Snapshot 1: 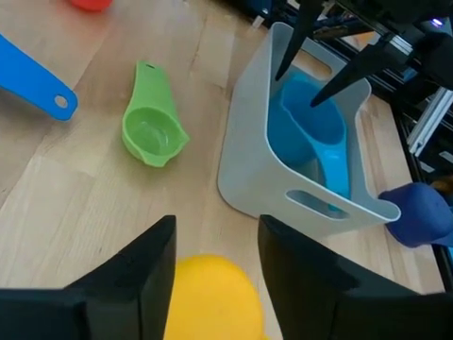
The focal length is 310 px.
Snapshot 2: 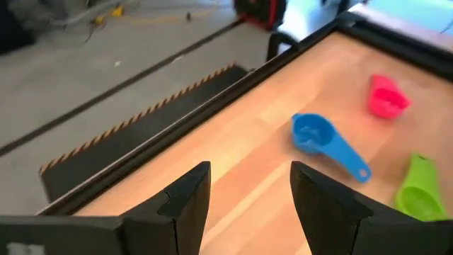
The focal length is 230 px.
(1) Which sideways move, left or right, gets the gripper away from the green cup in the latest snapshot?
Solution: left
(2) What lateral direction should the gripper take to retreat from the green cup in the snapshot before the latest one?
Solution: right
